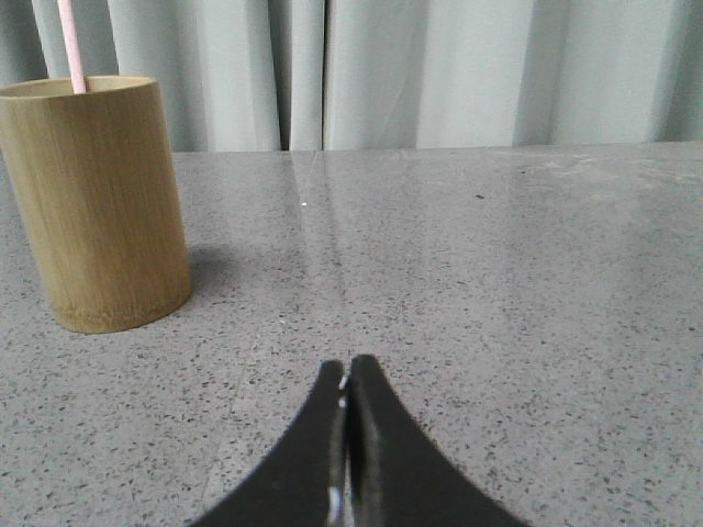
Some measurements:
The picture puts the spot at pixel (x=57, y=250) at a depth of 28.1 cm.
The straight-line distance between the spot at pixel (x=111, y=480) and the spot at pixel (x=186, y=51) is 56.4 cm.
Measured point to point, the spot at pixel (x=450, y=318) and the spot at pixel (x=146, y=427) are 16.6 cm apart.
